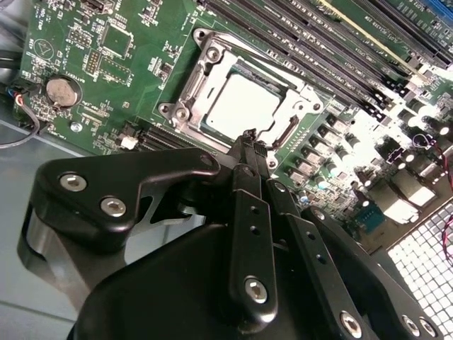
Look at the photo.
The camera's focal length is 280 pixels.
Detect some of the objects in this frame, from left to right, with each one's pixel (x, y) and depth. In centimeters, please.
1. black RAM slot: [344, 95]; 19.6 cm
2. black RAM slot: [354, 80]; 18.9 cm
3. black RAM slot: [365, 69]; 18.6 cm
4. green motherboard: [367, 62]; 18.3 cm
5. black RAM slot: [392, 13]; 16.1 cm
6. black RAM slot: [410, 37]; 17.1 cm
7. white metal mesh grille: [420, 258]; 20.6 cm

